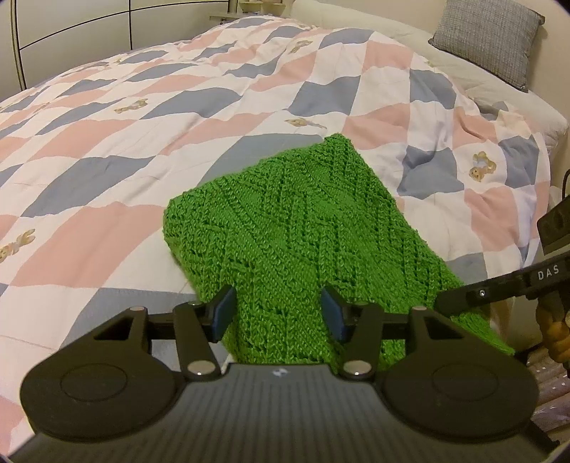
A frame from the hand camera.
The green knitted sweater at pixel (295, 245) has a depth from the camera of 18.9 cm.
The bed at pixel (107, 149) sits 35.1 cm from the camera.
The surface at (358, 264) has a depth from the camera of 18.9 cm.
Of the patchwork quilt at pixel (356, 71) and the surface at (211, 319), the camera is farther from the patchwork quilt at pixel (356, 71).
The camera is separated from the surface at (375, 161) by 38.1 cm.
